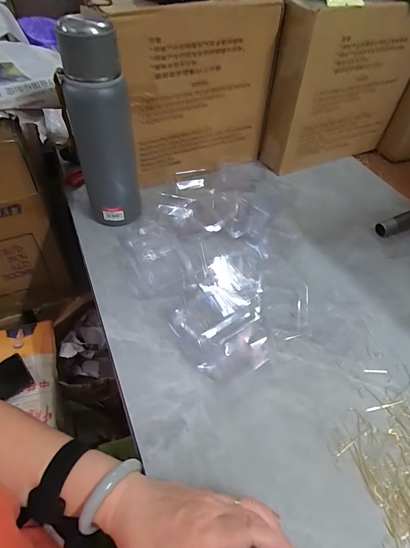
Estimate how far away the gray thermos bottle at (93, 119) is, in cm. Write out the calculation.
Endpoints: (78, 14), (122, 224)
Physical size: about 29.3 cm
Apparent size = sqrt((122 - 78)^2 + (224 - 14)^2) = 215 px
Focal length: about 340 px
Depth = focal length * physical size / apparent size = 340 * 29.3 / 215 = 46.3 cm
